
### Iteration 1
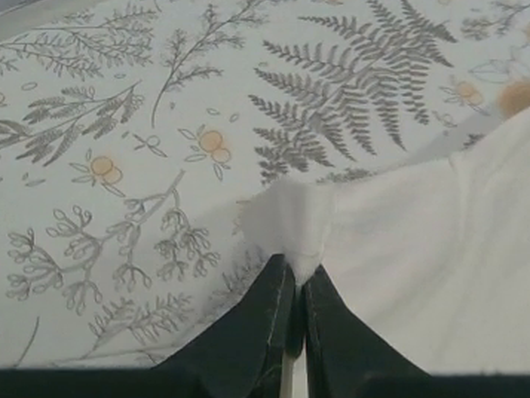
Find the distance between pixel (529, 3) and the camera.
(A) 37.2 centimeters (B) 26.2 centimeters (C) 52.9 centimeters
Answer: (A)
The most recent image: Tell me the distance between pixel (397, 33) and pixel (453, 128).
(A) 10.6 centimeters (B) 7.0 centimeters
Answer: (B)

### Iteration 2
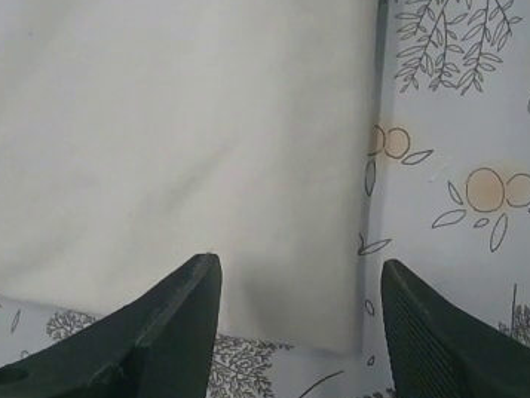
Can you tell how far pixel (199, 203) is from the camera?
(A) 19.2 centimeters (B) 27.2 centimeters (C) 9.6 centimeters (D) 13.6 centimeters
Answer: (A)
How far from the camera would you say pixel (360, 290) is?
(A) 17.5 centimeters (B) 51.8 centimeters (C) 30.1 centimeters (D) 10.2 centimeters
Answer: (A)
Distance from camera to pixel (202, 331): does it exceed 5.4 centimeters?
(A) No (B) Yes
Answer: (B)
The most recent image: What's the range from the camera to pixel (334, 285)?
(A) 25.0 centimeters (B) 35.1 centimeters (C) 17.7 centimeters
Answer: (C)
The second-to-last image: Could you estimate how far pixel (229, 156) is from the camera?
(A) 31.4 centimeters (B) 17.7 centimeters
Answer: (A)
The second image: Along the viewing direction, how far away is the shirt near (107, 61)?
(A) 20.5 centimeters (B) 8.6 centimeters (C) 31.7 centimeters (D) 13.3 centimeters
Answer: (A)
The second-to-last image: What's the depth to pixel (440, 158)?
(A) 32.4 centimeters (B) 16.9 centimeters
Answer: (A)
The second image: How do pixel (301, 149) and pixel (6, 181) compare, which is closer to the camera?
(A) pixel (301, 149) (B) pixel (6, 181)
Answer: (A)
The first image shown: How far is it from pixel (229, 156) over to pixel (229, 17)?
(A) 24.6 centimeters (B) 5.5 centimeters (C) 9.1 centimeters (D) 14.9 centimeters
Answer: (C)
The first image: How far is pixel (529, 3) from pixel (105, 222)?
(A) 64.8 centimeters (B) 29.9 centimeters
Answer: (B)
